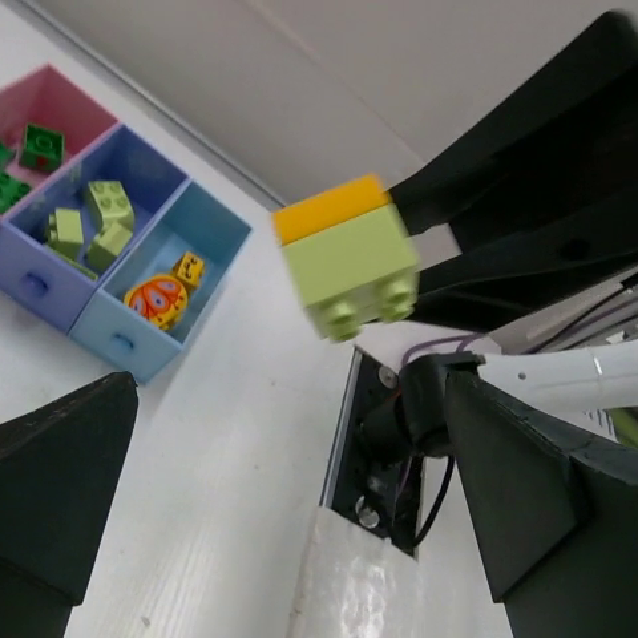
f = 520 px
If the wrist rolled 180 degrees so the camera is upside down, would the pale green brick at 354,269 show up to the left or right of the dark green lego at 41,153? left
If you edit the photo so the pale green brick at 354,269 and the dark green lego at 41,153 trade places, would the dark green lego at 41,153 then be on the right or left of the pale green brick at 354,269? right
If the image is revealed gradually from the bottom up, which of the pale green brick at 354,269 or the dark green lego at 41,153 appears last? the dark green lego
